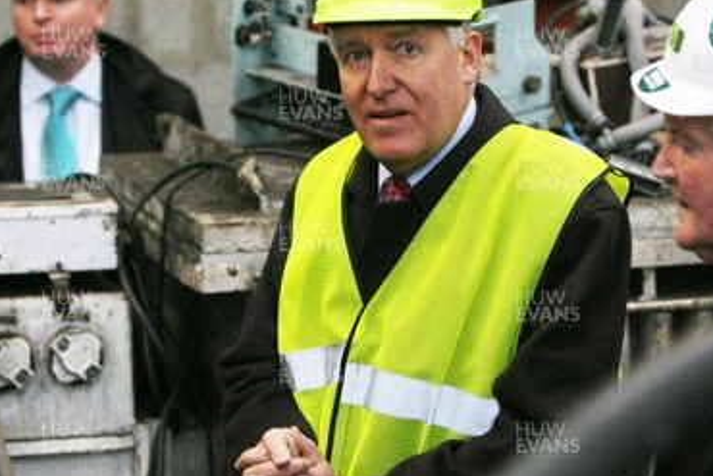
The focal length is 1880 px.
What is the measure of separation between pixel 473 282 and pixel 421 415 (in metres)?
0.26

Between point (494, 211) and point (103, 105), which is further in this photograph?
point (103, 105)

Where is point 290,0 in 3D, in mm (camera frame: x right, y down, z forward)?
(-196, -700, 5521)

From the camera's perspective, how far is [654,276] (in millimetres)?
4488

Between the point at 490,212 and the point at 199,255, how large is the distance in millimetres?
1048

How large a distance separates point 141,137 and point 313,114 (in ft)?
2.79

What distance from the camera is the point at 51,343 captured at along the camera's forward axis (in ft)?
14.2

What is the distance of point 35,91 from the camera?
5838 mm

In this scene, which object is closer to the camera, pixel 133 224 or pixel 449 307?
pixel 449 307

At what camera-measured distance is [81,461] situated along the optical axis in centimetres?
440

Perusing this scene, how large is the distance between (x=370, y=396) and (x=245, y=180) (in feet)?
3.91

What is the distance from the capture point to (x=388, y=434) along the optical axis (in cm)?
340

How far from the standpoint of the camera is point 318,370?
3528 millimetres

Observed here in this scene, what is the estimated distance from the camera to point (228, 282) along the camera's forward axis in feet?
14.0

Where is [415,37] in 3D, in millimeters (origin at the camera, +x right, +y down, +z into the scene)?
(111, -380, 3549)

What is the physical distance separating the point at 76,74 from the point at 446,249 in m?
2.70

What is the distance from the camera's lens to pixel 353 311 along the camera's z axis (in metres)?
3.48

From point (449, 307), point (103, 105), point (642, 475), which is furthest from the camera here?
point (103, 105)

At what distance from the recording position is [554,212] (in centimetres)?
336

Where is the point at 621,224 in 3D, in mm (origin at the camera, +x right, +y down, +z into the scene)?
(473, -24, 3356)

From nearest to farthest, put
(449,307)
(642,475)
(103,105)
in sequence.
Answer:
1. (449,307)
2. (642,475)
3. (103,105)

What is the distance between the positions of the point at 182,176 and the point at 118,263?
1.40 ft

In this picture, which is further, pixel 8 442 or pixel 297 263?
pixel 8 442
